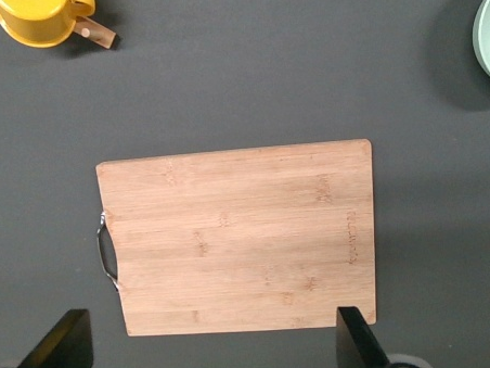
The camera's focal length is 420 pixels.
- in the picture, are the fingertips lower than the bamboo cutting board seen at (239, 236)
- yes
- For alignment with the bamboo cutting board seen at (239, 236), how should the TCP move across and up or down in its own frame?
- right: 0.2 inches; down: 1.7 inches
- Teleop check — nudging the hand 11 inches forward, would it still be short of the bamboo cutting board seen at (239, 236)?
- yes
